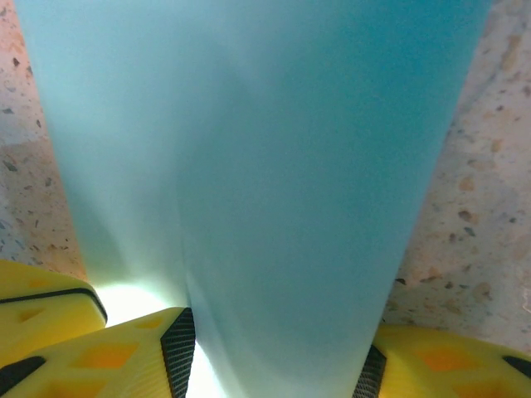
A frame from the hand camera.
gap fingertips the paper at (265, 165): 50 millimetres
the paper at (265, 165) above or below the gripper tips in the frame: above
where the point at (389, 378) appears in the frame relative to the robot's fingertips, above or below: below
